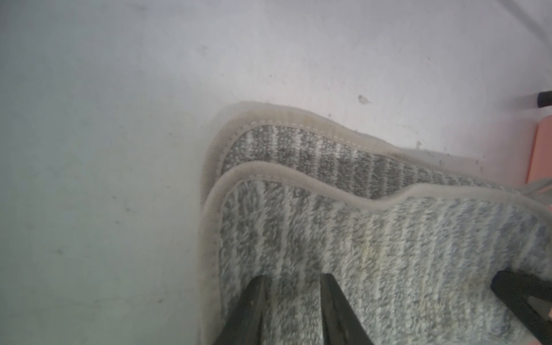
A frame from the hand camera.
To grasp the fabric near column 415, row 250, the jaws have to slide right.
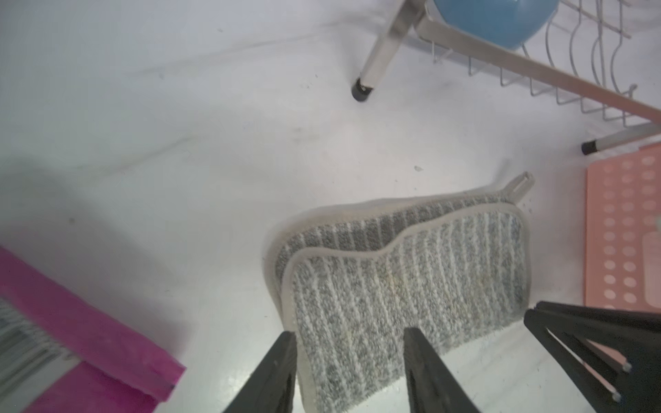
To grasp the rack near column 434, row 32, the jaws have to slide right.
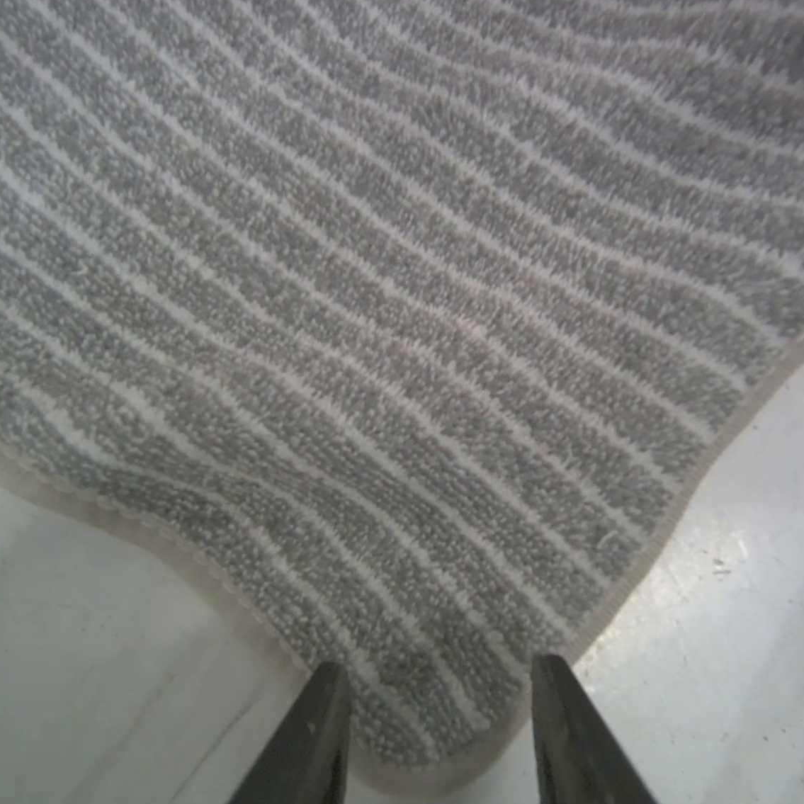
To grasp the fabric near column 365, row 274, the jaws have to slide left.
